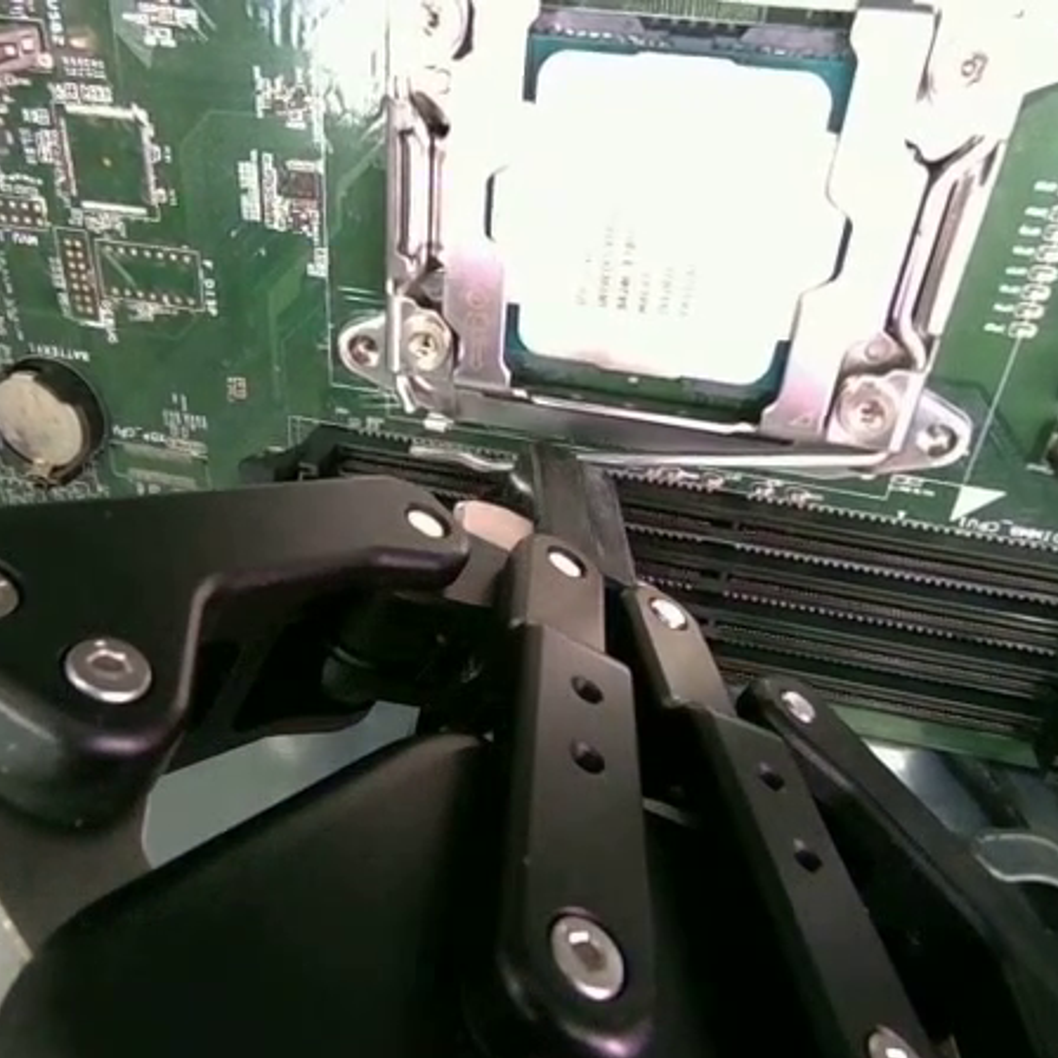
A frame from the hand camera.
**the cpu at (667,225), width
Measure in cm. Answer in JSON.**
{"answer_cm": 4.9}

